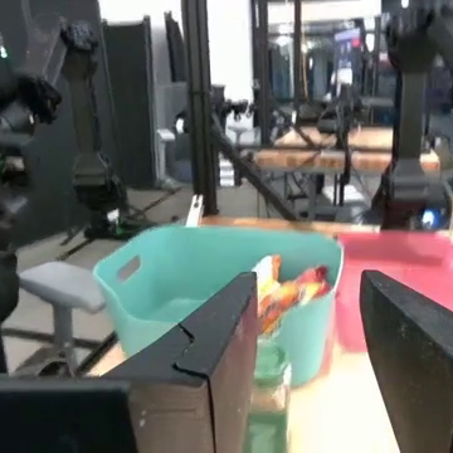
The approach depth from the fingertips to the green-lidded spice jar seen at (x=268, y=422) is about 15.4 centimetres.
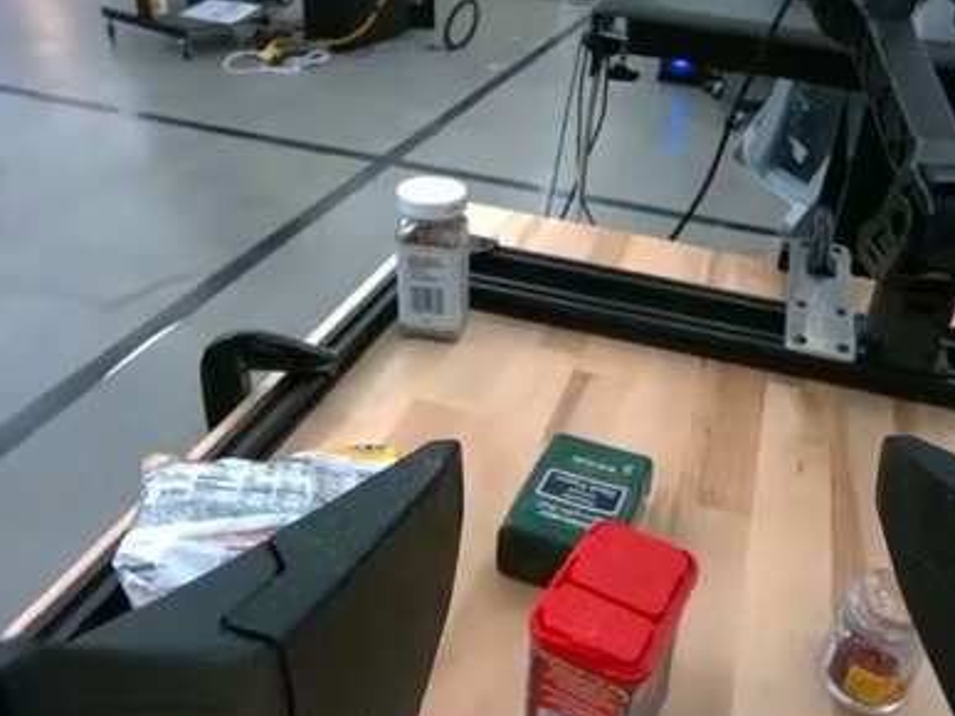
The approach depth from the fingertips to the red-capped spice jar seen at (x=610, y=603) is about 14.4 centimetres.
